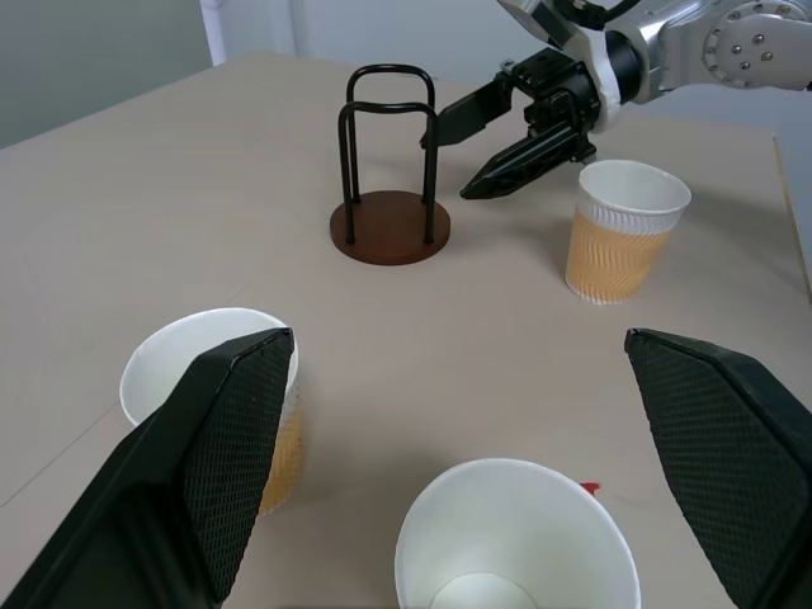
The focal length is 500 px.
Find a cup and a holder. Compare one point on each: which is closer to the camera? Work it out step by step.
Cup: at (503, 533), depth ≈ 20.1 cm
Holder: at (382, 227), depth ≈ 42.7 cm
Comparison: 20.1 < 42.7
Closer to the camera: cup
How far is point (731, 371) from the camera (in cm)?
7.4
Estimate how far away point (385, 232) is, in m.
0.42
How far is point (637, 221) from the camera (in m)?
0.30
